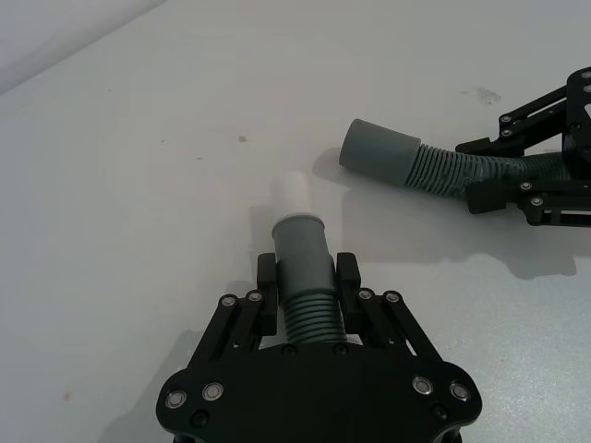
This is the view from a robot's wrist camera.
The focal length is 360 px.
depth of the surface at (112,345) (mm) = 120
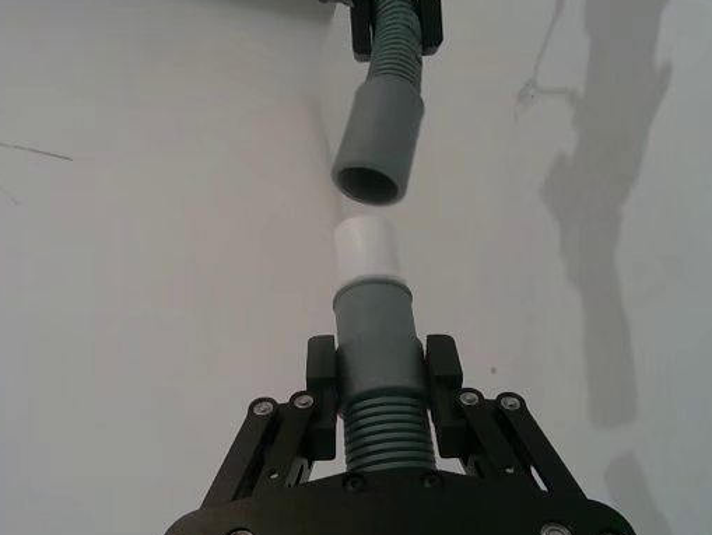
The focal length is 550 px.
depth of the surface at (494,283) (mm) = 316
